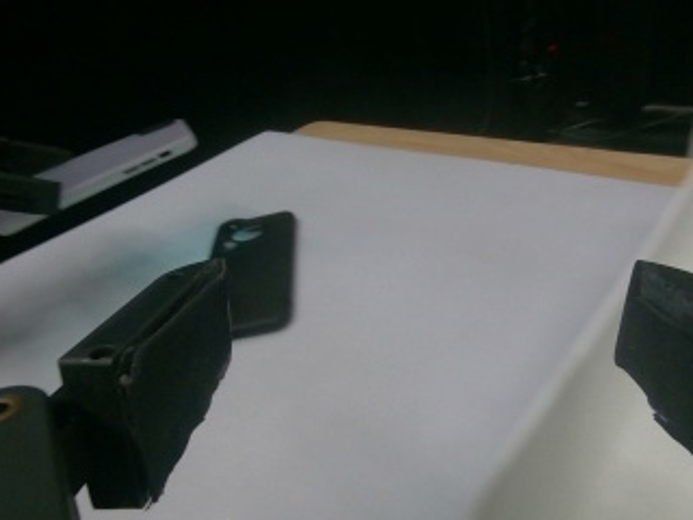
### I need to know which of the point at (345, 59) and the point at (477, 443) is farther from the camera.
the point at (345, 59)

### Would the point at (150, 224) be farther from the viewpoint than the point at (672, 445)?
yes

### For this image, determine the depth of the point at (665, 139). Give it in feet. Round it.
6 ft

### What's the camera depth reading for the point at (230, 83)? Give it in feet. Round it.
4 ft

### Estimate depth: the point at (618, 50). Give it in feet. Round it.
5 ft

